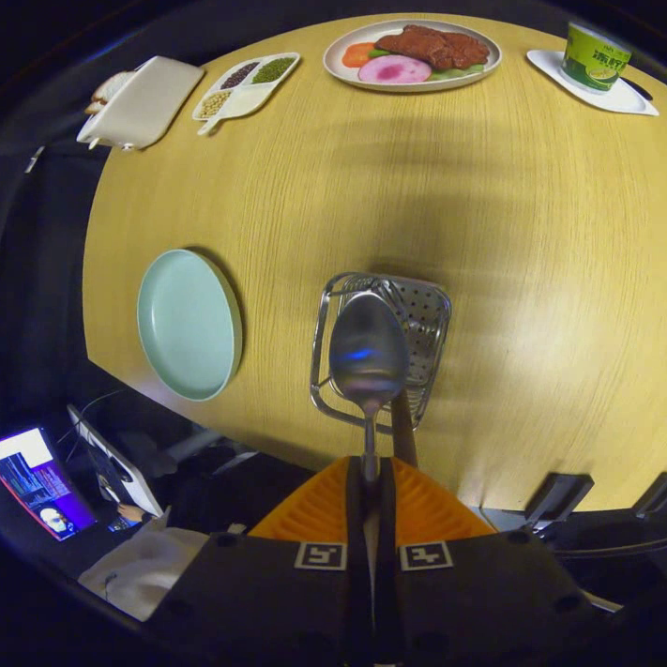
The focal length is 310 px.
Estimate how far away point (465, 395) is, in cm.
26.5
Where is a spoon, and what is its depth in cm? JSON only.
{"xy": [369, 346], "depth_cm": 14.3}
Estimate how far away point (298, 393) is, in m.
0.319
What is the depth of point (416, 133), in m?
0.223
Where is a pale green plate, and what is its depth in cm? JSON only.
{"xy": [189, 316], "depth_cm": 34.1}
